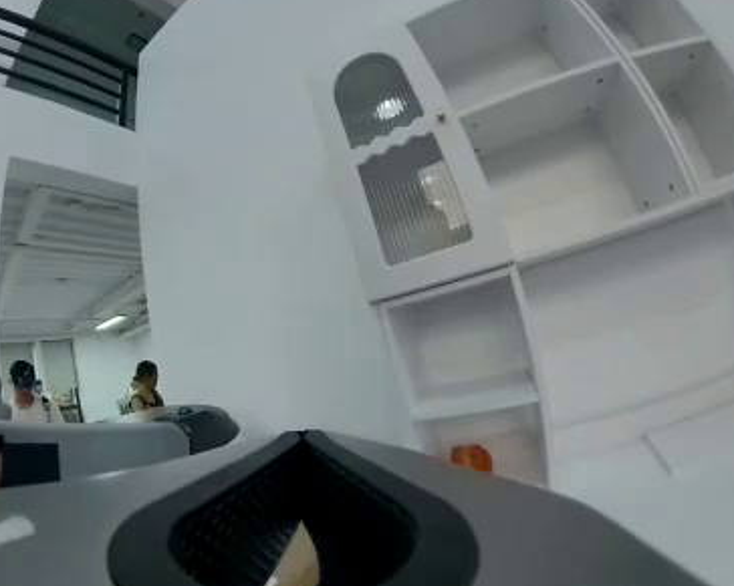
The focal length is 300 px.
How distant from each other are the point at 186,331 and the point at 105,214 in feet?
5.12

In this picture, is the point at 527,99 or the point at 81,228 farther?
the point at 81,228

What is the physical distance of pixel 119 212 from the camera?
186.8cm

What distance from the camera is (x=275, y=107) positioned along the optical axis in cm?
102.2

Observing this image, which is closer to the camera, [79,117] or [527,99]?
[527,99]

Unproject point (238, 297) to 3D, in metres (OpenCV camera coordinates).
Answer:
(-0.480, 0.016, 1.080)

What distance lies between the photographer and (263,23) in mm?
1060

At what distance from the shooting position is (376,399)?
0.87 metres

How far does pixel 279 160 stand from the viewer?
1009 mm

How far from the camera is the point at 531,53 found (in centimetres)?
69.2

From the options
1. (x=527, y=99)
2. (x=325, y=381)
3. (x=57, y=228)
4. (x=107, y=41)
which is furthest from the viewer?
(x=107, y=41)

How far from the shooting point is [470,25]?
2.046ft

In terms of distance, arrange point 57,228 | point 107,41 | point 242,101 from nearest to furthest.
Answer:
point 242,101, point 57,228, point 107,41

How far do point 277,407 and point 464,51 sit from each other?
4.136 ft

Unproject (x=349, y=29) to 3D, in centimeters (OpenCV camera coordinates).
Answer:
(-2.6, -95.0, 89.7)

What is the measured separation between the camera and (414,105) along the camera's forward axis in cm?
58.9

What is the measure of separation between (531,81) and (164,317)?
5.608 ft

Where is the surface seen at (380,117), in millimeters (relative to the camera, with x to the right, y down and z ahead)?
(38, -382, 617)

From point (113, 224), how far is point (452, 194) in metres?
2.69

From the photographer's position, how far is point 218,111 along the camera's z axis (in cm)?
115.0

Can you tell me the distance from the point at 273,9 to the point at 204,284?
131.5cm

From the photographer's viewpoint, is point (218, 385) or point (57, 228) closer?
point (218, 385)

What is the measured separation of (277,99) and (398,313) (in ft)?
3.09
